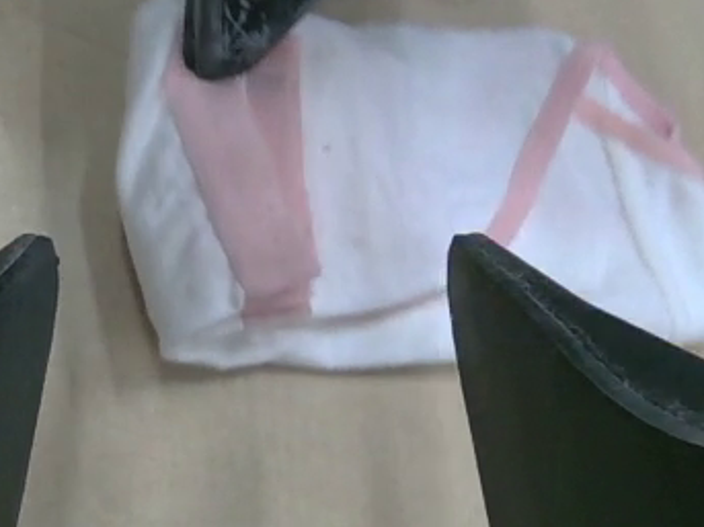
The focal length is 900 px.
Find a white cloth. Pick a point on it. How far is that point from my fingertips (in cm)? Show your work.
Where the fingertips would meet: at (251, 251), depth: about 15.0 cm
White cloth: at (405, 136), depth: about 23.1 cm
Forward = object depth - fingertip depth = 23.1 - 15.0 = 8.1 cm
Right of the fingertips: about 3.9 cm
Down from the fingertips: about -2.1 cm
Total distance = sqrt(forward^2 + right^2 + down^2) = sqrt(8.1^2 + 3.9^2 + (-2.1)^2) = 9.2 cm
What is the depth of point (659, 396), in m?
0.080
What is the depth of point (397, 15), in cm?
26.1
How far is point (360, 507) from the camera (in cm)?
21.0
